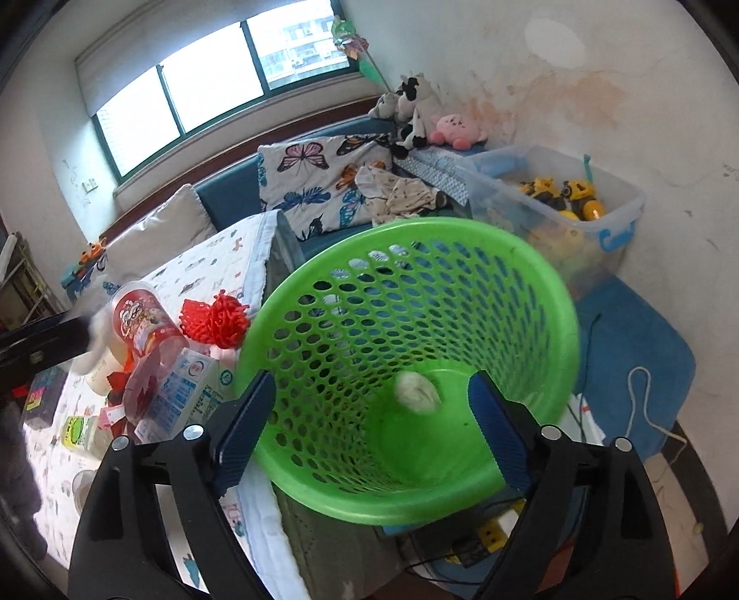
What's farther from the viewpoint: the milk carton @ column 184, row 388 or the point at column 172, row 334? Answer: point at column 172, row 334
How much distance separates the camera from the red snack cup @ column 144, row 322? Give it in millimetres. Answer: 242
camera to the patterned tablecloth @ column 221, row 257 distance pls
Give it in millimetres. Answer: 465
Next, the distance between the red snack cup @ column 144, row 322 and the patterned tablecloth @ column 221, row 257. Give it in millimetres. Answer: 245
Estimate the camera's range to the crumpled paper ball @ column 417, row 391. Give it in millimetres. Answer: 387
